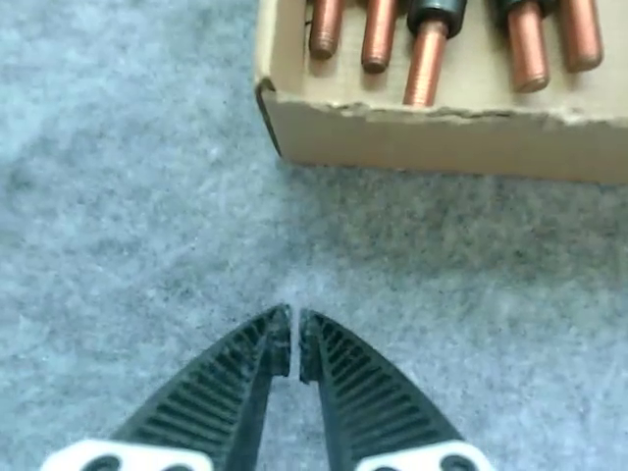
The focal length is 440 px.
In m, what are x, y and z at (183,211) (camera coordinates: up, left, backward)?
(0.008, 0.046, -0.145)

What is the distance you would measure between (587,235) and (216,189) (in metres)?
0.12

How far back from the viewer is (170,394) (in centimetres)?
9.1

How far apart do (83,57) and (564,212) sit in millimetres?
170

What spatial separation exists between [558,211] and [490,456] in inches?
3.13

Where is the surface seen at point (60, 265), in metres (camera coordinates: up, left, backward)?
(-0.009, 0.085, -0.142)

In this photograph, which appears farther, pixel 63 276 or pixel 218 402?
pixel 63 276

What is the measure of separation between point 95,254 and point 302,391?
79 millimetres

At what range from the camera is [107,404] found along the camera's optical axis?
0.14 metres

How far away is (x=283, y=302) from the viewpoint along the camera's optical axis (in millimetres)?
140

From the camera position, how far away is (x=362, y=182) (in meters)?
0.15

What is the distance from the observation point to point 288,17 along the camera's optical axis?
117 mm

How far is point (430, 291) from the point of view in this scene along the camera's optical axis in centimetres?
14.1

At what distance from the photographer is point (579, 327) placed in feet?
0.46

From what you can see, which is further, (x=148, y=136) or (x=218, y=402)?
(x=148, y=136)

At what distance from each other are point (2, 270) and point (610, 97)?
208mm

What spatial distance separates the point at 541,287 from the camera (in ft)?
0.46

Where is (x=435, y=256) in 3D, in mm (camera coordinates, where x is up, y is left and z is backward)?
(-7, -35, -142)

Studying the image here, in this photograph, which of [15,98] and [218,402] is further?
[15,98]

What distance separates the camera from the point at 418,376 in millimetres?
137

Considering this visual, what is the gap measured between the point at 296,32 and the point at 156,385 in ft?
0.38
